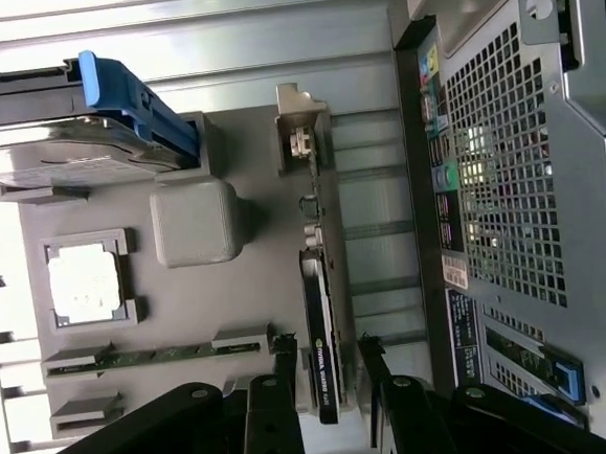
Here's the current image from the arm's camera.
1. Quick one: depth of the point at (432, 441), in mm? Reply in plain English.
It's roughly 79 millimetres from the lens.
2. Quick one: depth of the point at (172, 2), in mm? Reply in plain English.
It's roughly 283 millimetres from the lens.
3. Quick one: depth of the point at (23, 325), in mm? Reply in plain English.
It's roughly 293 millimetres from the lens.
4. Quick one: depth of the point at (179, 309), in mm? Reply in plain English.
It's roughly 283 millimetres from the lens.
